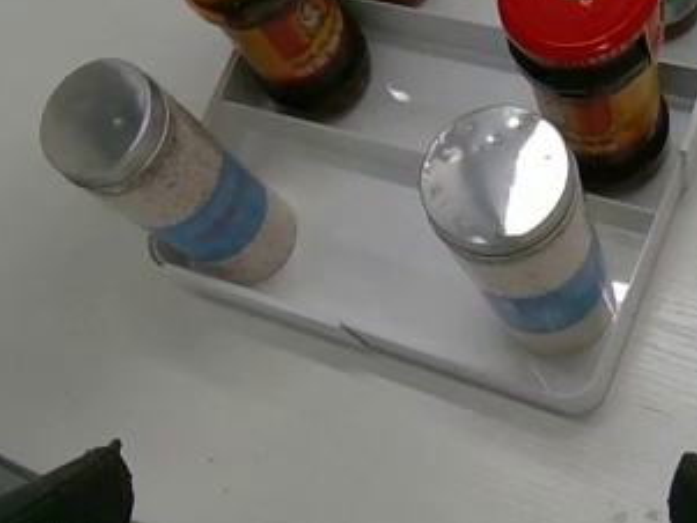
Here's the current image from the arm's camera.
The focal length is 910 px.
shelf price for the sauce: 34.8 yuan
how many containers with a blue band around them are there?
there are two of them.
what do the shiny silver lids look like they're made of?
they look like they're made of metal.
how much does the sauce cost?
the sauce costs 34.8 yuan.
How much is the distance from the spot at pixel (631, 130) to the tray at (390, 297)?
~0.157 meters
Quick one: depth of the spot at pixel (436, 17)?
~0.527 meters
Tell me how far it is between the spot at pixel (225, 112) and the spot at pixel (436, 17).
~0.135 meters
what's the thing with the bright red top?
it's a jar with dark contents and an orange-yellow label.
